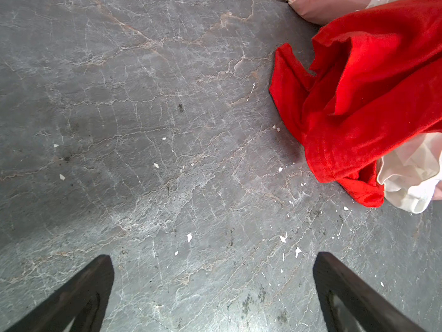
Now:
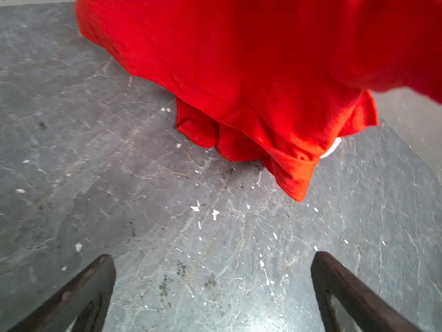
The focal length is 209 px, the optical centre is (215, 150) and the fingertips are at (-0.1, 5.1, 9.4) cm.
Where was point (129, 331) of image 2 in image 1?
out of view
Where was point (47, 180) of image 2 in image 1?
[176, 163]
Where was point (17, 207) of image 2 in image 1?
[152, 181]
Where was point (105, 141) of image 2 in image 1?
[225, 142]
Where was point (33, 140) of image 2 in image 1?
[171, 119]
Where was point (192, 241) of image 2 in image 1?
[275, 270]
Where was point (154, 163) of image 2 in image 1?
[258, 180]
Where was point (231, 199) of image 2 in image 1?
[313, 243]
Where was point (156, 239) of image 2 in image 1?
[248, 256]
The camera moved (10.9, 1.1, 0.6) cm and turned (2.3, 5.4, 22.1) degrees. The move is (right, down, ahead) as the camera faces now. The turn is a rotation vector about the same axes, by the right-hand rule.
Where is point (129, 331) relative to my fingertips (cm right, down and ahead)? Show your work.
Same point in image 1: out of view, so can't triangulate
Depth ~ 16.8 cm
Right of the camera ~ -6.9 cm
Down from the camera ~ 13.7 cm
Offset = (right, down, depth) - fingertips = (-6.9, 13.7, 16.8) - (-0.1, 5.1, 9.4) = (-6.8, 8.6, 7.4) cm
Between the fingers? no
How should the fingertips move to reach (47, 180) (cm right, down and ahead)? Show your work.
Same point in image 1: (176, 163)
Lens distortion: small
Without the rotation = (176, 163) rotated by (-2.3, -5.4, -22.1) degrees = (165, 190)
Disparity in x = 165 - 47 = 118 px
Pixels from centre = 165 - 215 = -50 px
Depth = (focal length * move right - pixels from centre * move ahead) / disparity = (209 * 10.9 - (-50) * 0.6) / 118 = (2278.1 - (-30)) / 118 = 2308.1 / 118 = 19.6 cm
Right of the camera ~ -15.7 cm
Down from the camera ~ 2.6 cm
Offset = (right, down, depth) - fingertips = (-15.7, 2.6, 19.6) - (-0.1, 5.1, 9.4) = (-15.6, -2.5, 10.2) cm
Between the fingers? no
